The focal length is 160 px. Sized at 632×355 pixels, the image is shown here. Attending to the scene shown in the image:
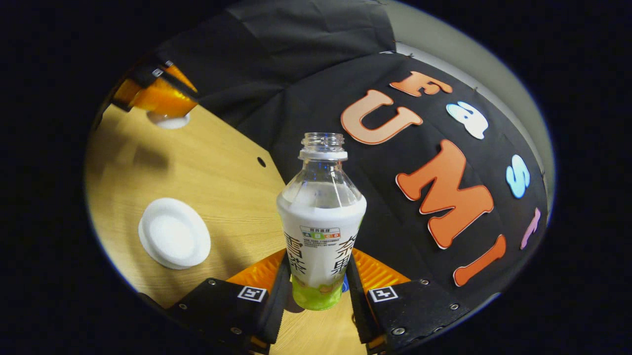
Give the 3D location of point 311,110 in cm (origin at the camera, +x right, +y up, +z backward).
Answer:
(-2.8, 38.7, -68.8)

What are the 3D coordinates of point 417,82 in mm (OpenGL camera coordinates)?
(604, 682, -619)

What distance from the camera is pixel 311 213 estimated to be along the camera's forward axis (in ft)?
0.263

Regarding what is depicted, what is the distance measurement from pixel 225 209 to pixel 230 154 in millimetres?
250

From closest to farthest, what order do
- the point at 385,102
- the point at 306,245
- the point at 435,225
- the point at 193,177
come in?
the point at 306,245 → the point at 193,177 → the point at 435,225 → the point at 385,102

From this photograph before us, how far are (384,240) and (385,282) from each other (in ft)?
1.513

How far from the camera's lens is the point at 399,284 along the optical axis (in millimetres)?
65

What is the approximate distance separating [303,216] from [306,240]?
1.8cm

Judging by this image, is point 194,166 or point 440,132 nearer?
point 194,166

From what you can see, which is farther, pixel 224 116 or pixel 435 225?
pixel 224 116

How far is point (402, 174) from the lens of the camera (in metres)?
0.503

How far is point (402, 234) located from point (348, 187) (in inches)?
19.16

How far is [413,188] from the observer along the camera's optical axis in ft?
1.547

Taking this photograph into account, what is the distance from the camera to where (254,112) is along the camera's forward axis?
0.739 meters

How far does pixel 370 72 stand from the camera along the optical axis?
673mm

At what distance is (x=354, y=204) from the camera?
0.288ft

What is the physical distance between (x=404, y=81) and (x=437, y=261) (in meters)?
1.037

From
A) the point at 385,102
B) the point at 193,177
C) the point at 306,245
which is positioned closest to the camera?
the point at 306,245

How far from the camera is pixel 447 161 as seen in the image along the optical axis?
440 millimetres

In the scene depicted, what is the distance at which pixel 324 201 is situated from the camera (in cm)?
8.5

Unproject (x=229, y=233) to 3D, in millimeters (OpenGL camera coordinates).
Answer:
(-170, -115, -258)

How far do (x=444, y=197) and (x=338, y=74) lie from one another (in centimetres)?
84.5

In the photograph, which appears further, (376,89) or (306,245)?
(376,89)
